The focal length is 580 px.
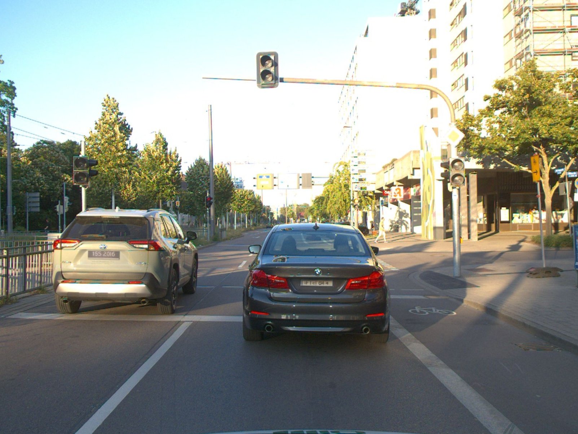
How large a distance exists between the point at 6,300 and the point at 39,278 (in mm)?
1599

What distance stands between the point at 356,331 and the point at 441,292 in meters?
6.91

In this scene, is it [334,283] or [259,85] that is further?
[259,85]

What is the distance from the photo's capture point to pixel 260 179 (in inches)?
2947

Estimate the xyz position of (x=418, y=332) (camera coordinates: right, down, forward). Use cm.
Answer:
(177, 152, 802)

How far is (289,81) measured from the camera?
1646 cm

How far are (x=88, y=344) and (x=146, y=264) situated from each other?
178cm

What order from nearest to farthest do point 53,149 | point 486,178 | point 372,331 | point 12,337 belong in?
1. point 372,331
2. point 12,337
3. point 486,178
4. point 53,149

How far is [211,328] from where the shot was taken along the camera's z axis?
321 inches

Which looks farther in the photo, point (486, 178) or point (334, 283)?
point (486, 178)

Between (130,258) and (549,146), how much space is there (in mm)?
33583

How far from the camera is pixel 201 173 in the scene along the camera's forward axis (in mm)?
50872

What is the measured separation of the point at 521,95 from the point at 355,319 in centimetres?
3020

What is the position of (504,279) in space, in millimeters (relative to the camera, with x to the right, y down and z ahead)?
(5203, 1436, 14108)

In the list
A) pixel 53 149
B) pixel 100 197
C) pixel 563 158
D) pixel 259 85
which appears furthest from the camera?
pixel 53 149

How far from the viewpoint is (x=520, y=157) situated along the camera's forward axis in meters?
36.2

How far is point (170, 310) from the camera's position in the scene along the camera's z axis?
364 inches

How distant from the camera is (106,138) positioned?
25.2m

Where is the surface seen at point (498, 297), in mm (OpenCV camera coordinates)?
(3881, 1409, 10809)

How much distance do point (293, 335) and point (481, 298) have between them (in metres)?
4.82

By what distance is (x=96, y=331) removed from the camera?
800 centimetres

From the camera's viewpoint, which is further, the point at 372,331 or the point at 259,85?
the point at 259,85

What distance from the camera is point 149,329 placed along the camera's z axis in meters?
8.20
